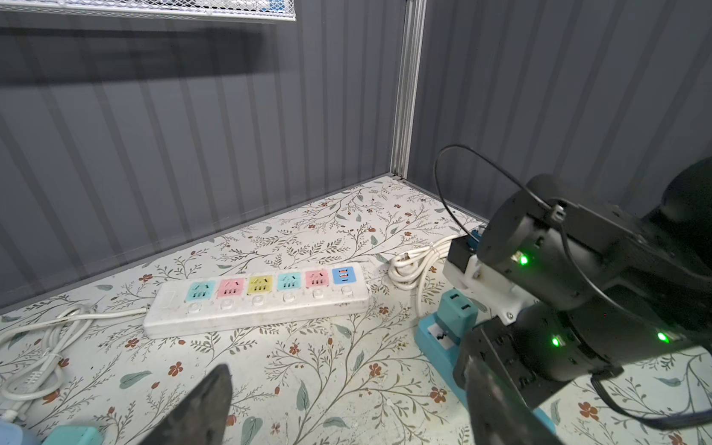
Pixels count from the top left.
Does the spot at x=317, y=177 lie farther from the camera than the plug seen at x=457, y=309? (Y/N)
Y.
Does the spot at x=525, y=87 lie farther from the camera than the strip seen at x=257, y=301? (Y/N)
Y.
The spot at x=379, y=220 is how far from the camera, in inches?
25.0
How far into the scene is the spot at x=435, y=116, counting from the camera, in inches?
29.6
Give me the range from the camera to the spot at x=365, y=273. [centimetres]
49.8
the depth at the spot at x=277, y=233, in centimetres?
58.4
